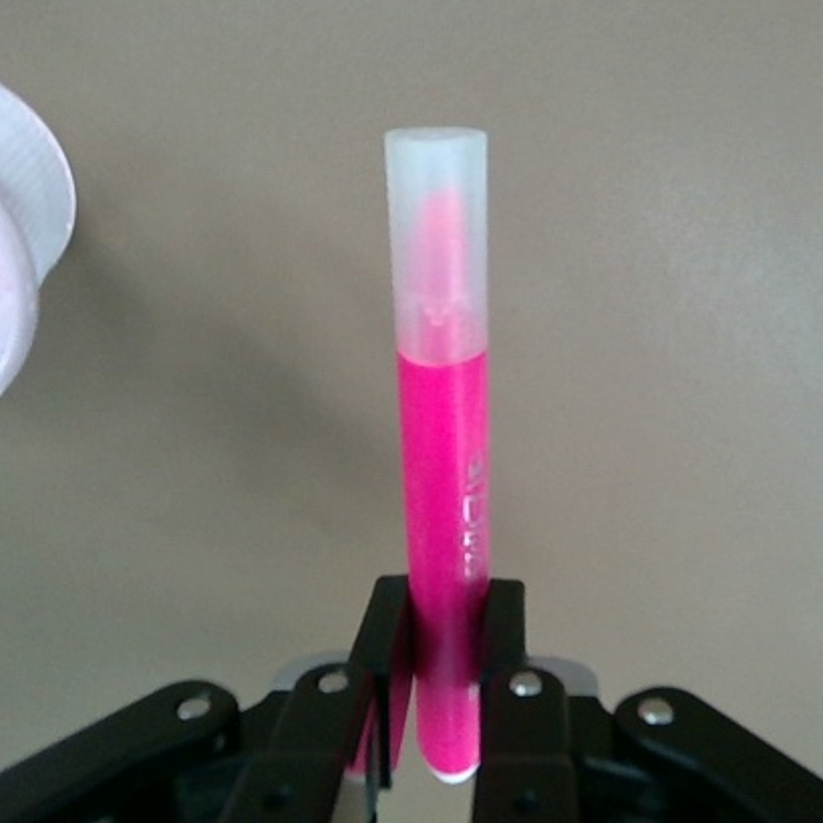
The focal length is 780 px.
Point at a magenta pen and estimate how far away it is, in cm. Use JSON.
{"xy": [435, 168], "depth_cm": 11.8}
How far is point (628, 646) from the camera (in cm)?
46.3
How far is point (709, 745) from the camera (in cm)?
10.2
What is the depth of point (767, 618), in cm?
49.8
